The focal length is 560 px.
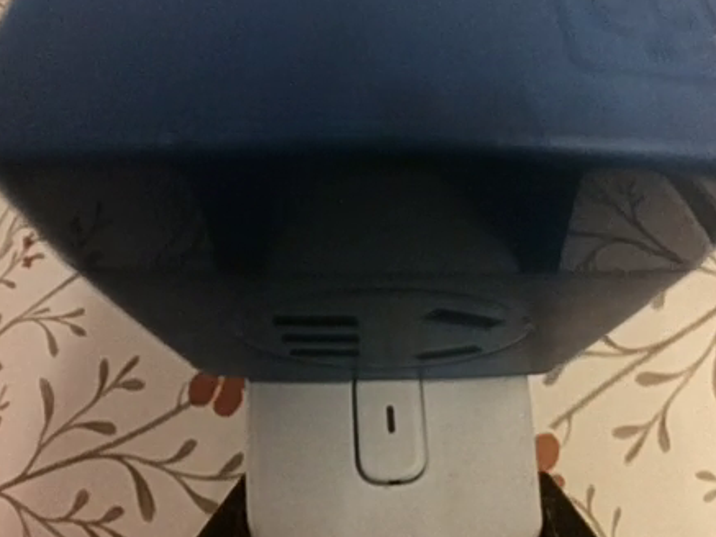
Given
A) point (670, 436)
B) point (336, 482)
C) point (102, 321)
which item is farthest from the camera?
point (102, 321)

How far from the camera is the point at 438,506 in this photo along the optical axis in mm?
75

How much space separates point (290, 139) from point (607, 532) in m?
0.102

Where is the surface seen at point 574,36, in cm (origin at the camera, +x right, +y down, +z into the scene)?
(1.4, -1.5, 3.2)

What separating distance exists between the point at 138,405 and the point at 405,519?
0.221ft

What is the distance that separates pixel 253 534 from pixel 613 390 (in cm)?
7.5

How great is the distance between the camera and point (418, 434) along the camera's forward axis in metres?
0.078

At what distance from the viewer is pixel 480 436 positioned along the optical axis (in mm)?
78

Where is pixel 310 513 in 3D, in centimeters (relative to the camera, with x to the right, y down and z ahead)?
(-0.7, 3.6, 7.6)

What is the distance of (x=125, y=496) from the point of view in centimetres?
10.7

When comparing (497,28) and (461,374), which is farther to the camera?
(461,374)

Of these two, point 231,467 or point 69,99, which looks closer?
point 69,99

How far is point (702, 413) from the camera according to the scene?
0.100 m

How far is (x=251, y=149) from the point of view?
0.030 m

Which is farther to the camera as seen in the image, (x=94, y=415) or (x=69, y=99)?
(x=94, y=415)

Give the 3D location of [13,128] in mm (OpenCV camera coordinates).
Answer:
(-23, -9, 31)

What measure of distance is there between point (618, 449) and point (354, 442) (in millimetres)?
58

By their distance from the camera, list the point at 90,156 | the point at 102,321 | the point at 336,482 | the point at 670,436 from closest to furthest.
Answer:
the point at 90,156
the point at 336,482
the point at 670,436
the point at 102,321

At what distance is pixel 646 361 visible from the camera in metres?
0.106

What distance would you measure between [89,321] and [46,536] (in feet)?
0.171

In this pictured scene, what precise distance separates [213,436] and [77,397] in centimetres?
3.5

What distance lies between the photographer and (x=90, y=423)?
0.114 metres

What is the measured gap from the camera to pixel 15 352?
122 mm
